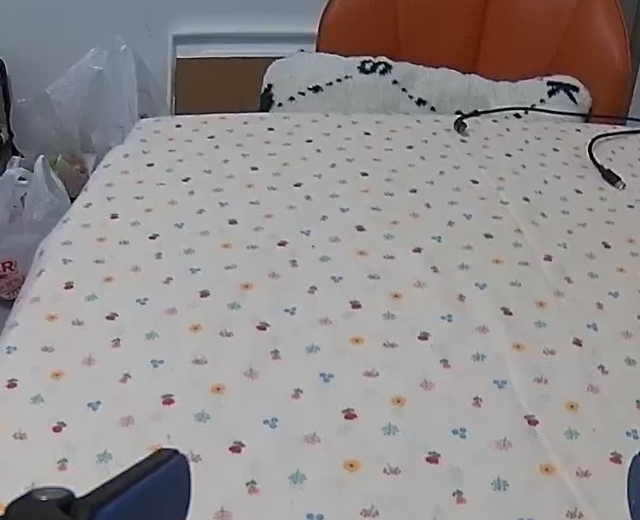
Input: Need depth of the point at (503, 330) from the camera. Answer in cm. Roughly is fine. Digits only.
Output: 37
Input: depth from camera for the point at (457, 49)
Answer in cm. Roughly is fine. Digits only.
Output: 101
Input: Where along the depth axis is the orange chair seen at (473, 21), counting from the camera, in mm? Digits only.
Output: 992
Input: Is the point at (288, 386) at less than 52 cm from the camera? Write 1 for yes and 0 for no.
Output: 1
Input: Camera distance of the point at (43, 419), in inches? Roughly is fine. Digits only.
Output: 12
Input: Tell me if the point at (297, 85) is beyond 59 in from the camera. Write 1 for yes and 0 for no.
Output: 0
